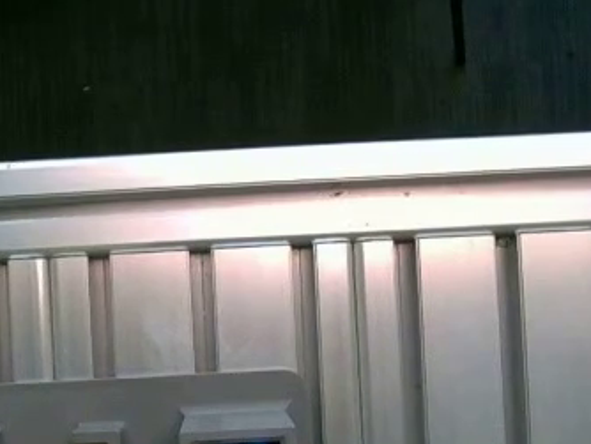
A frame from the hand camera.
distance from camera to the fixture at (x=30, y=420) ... 247 mm
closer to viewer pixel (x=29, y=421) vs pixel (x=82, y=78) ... Pixel (x=29, y=421)
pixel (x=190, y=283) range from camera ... 269 mm
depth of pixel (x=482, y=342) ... 278 mm
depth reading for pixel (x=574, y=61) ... 1183 mm
